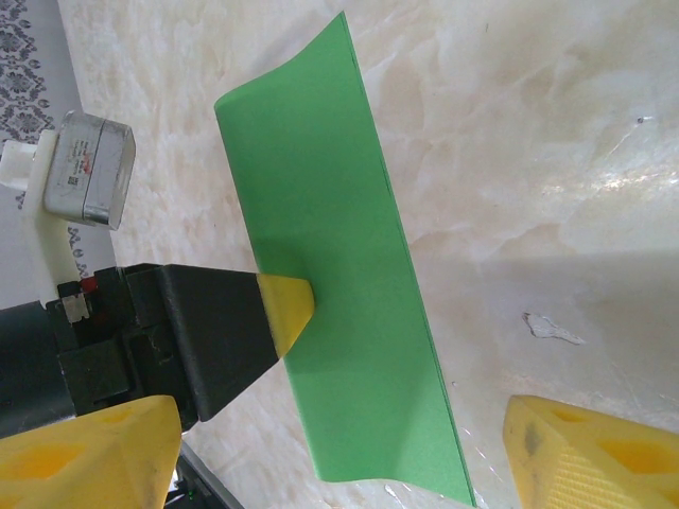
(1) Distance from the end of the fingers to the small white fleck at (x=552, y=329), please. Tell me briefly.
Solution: 6.8 cm.
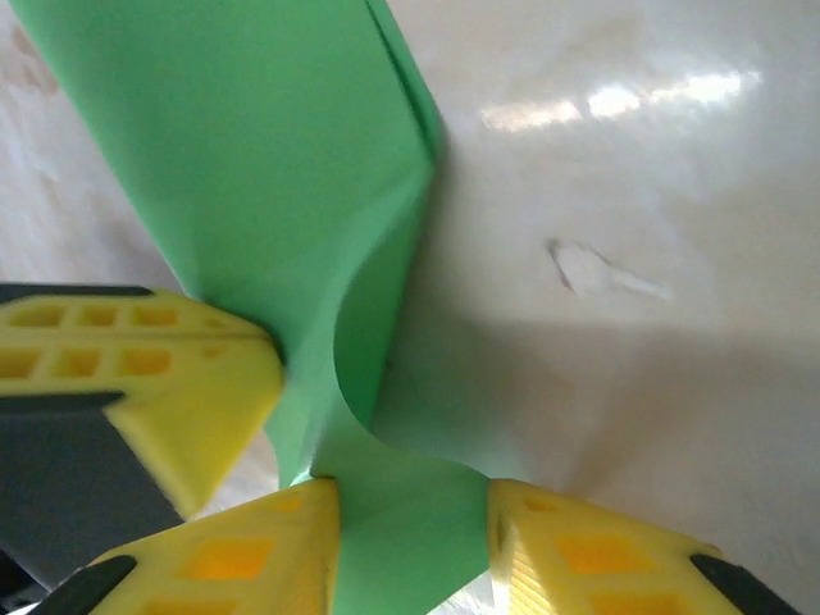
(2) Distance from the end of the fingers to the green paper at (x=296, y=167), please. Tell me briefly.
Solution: 6.8 cm.
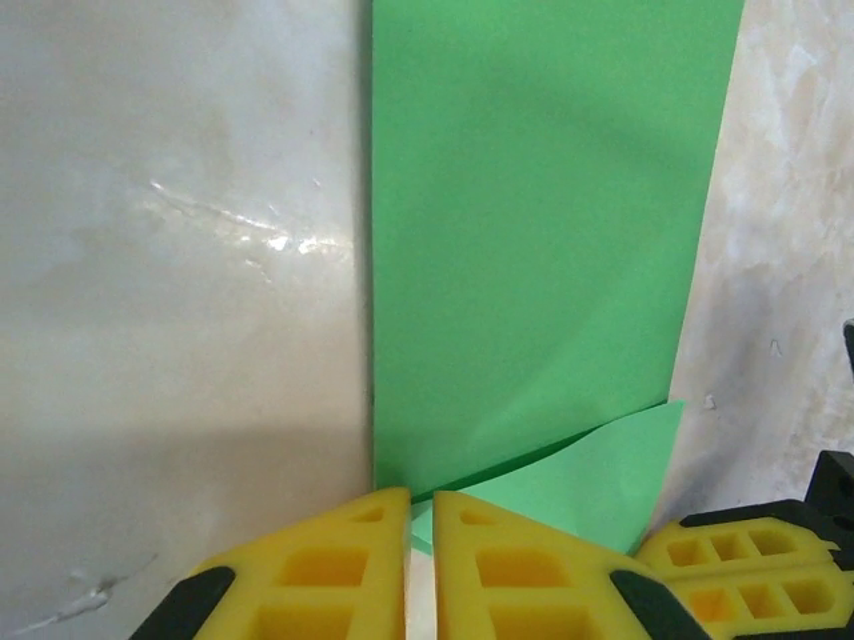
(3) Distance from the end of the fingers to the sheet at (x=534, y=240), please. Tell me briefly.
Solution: 5.4 cm.
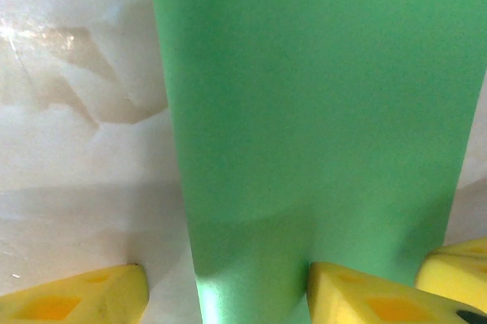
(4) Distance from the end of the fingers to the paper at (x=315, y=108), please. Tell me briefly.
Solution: 5.4 cm.
